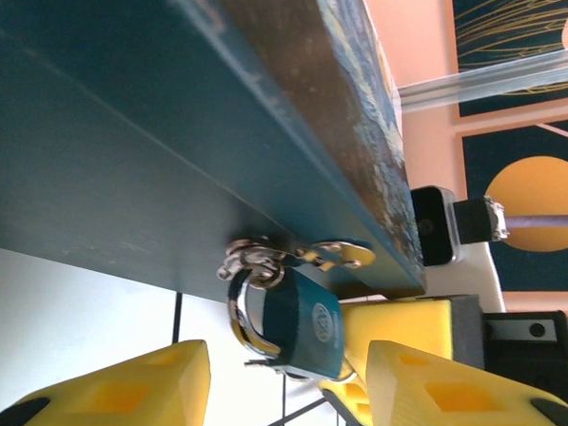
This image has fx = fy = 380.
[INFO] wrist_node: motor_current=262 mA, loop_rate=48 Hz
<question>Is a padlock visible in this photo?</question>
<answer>Yes, a padlock is visible.</answer>
<question>Tell me the distance from the viewpoint to the surface at (407, 41).</question>
<answer>0.667m</answer>
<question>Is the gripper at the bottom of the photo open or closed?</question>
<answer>The gripper is open.</answer>
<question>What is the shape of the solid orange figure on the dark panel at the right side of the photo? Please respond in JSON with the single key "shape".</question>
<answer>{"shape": "circle"}</answer>
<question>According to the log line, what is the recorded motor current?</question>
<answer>The recorded motor current is 262 mA.</answer>
